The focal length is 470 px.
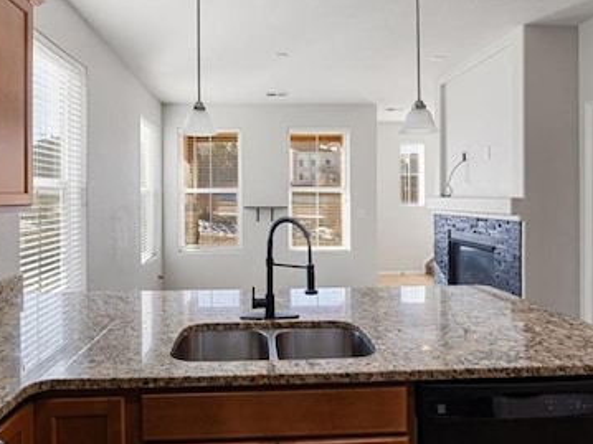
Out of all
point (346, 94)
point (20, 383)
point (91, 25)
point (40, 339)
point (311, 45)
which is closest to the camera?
point (20, 383)

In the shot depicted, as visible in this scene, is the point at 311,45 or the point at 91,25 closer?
the point at 91,25

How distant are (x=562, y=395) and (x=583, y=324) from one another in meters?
0.58

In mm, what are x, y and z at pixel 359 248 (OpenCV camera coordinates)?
(861, 357, 6757)

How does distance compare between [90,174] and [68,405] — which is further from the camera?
[90,174]

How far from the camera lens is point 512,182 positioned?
3.97m

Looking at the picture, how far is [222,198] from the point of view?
659 centimetres

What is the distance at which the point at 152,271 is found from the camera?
18.8 ft

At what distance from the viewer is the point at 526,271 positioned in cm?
378

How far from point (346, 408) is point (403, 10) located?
2816 mm

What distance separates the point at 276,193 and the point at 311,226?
71cm

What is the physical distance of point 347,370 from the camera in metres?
1.35

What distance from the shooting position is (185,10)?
313 cm

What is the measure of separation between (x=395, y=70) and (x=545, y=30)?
4.75ft

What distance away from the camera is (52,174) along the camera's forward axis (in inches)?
112

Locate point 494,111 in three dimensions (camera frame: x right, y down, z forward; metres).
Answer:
(1.73, -0.98, 4.24)

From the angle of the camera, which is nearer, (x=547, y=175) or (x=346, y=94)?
(x=547, y=175)

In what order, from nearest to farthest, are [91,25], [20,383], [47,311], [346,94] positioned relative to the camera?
[20,383]
[47,311]
[91,25]
[346,94]

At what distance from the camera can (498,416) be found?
1.39m

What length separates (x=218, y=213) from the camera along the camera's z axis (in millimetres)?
6597

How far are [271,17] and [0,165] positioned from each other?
230cm

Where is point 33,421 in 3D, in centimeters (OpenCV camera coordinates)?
(-71, 53, 125)

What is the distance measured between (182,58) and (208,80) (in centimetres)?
81
